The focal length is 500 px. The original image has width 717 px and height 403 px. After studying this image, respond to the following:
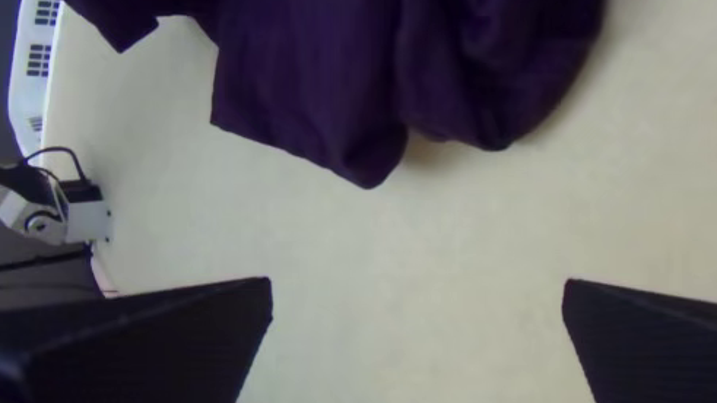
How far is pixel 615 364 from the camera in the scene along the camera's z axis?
7.9 centimetres

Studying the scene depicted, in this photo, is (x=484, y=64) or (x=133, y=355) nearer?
(x=133, y=355)

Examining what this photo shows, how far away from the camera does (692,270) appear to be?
200 millimetres

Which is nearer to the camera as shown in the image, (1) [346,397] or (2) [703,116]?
(2) [703,116]

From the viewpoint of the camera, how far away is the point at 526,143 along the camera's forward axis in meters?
0.249

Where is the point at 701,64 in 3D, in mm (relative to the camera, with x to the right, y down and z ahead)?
(157, -61, 185)

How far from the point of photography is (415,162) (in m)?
0.294

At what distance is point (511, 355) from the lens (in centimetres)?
26.8

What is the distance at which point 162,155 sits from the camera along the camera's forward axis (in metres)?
0.483

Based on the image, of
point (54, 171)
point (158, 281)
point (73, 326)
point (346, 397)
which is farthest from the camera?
point (54, 171)

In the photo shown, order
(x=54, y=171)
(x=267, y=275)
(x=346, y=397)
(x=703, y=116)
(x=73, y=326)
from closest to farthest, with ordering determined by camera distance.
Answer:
(x=73, y=326) < (x=703, y=116) < (x=346, y=397) < (x=267, y=275) < (x=54, y=171)

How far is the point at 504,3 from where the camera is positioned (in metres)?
0.204

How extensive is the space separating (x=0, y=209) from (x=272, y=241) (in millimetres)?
364

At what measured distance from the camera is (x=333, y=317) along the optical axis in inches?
13.91

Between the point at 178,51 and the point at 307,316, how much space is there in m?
0.276

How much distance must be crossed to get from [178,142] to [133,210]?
142 mm

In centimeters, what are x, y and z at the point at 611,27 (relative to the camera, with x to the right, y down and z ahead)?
(12.2, -8.5, 21.1)

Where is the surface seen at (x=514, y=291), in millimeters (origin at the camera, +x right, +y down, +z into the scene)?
(84, 50, 263)

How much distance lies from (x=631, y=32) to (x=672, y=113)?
4.4cm

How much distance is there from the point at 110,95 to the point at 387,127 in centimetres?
46.0

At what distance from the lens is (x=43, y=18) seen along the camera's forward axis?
0.970 meters

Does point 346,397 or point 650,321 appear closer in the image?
point 650,321

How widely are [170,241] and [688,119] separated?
1.525 feet
